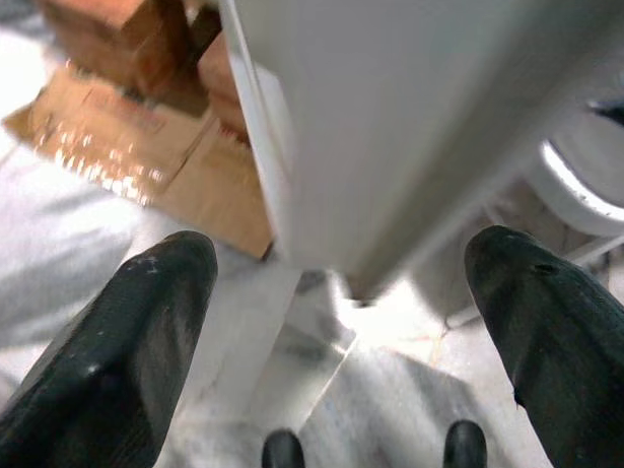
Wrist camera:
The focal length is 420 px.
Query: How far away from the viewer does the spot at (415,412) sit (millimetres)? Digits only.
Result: 685
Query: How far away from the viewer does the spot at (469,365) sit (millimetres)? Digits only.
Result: 715
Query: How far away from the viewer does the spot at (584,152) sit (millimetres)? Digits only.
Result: 397
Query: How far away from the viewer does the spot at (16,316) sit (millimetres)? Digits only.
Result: 730
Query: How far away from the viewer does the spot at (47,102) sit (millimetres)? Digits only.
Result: 878
